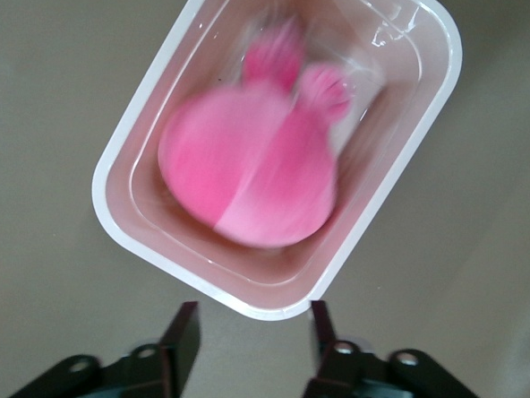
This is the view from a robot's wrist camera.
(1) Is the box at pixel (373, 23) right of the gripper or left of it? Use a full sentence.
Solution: Relative to my fingers, the box at pixel (373, 23) is on my right.
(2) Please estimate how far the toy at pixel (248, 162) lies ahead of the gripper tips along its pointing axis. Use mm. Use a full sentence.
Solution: Counting only the direction the gripper points, the toy at pixel (248, 162) is ahead of the jaw tips by 177 millimetres.
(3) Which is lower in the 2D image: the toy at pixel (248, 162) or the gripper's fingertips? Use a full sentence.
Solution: In the 2D image, the gripper's fingertips appear lower than the toy at pixel (248, 162).
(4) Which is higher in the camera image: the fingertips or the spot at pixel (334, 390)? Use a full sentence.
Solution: The fingertips are higher in the camera image.
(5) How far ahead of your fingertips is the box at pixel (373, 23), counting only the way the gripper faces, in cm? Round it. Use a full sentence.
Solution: Along the gripper's pointing direction, the box at pixel (373, 23) lies ahead of the fingertips by 23 centimetres.
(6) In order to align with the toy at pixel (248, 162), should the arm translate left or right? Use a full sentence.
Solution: Relative to the end effector, the toy at pixel (248, 162) falls on the left.
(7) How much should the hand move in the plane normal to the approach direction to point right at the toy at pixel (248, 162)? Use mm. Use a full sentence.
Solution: The alignment correction needed for the toy at pixel (248, 162) in the gripper frame is 15 millimetres to the left and 67 millimetres up.
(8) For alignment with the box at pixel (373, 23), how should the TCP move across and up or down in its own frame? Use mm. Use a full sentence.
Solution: The in-plane displacement from the gripper axis to the box at pixel (373, 23) amounts to 116 millimetres to the right and 213 millimetres up.
